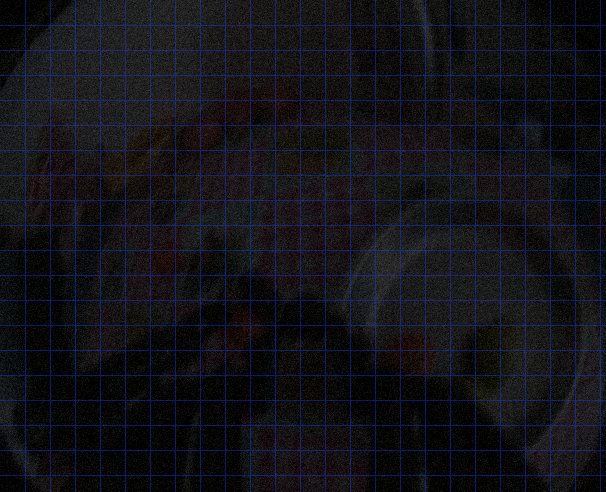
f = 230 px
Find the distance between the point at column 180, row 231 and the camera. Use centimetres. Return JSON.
{"result_cm": 28.9}
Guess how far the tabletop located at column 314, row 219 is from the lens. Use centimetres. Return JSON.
{"result_cm": 22.9}
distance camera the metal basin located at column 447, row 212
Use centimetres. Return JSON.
{"result_cm": 16.5}
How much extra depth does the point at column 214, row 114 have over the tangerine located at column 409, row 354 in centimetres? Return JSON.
{"result_cm": 25.2}
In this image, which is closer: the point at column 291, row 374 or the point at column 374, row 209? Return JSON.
{"result": "point at column 291, row 374"}
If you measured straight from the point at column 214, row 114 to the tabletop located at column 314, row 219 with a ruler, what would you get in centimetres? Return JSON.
{"result_cm": 35.2}
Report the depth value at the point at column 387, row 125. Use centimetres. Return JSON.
{"result_cm": 26.6}
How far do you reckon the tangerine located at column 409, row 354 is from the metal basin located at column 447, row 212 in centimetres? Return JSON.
{"result_cm": 12.0}
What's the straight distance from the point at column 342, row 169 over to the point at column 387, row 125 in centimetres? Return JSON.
{"result_cm": 11.1}
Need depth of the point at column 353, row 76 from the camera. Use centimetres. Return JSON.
{"result_cm": 32.3}
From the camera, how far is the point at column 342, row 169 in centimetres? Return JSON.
{"result_cm": 24.7}
